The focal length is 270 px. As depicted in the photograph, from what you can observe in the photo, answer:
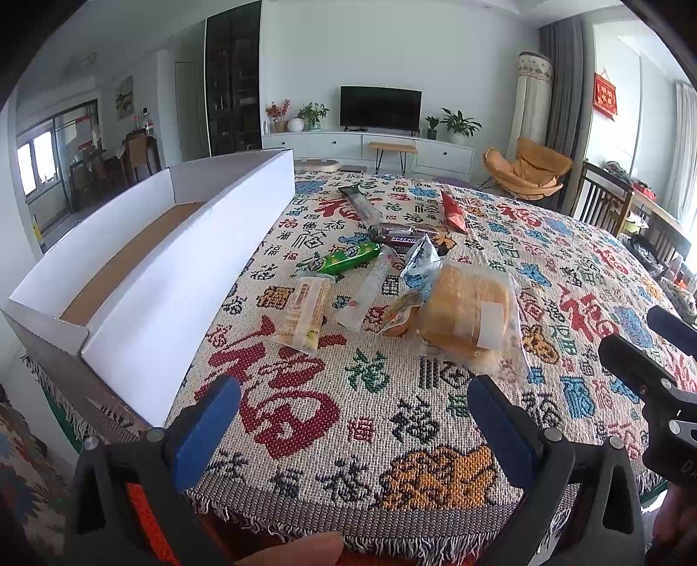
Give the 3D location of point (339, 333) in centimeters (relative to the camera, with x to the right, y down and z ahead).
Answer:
(-1.2, 3.1, 24.0)

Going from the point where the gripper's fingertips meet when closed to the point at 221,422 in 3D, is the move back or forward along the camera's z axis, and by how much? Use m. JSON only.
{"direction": "back", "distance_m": 0.046}

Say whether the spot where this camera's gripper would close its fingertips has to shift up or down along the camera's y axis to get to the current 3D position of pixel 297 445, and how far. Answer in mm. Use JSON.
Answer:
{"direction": "down", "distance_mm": 64}

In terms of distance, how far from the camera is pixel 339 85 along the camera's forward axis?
7.302 ft

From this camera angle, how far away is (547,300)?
283 mm

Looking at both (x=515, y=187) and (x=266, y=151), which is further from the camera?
(x=515, y=187)

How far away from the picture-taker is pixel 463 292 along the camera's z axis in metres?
0.211

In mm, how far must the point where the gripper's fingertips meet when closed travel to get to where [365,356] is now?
94

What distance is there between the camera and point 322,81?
7.235 feet

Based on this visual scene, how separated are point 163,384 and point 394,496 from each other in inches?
7.19

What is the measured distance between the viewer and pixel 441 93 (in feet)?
6.878

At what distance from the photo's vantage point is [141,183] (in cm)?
36.2

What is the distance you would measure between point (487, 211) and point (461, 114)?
257.3 centimetres

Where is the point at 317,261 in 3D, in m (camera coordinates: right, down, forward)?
(-0.038, -0.042, 0.290)

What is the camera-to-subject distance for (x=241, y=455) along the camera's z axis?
15.0cm

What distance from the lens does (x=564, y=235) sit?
46.5 cm

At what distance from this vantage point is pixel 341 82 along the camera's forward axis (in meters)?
2.198

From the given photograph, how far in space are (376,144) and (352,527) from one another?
9.308 ft

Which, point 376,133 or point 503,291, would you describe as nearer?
point 503,291

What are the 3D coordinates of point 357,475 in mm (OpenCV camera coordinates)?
(3, 113, 146)

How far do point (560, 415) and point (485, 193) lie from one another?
2.000 feet

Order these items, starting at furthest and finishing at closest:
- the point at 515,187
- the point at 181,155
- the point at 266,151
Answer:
the point at 181,155, the point at 515,187, the point at 266,151

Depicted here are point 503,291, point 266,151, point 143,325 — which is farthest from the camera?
point 266,151

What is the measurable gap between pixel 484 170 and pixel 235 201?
2.966 meters

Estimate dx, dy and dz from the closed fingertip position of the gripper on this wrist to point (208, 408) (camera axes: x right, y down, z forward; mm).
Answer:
(-50, 3, -52)

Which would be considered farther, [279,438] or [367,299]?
[367,299]

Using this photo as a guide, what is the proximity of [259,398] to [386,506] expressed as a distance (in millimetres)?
120
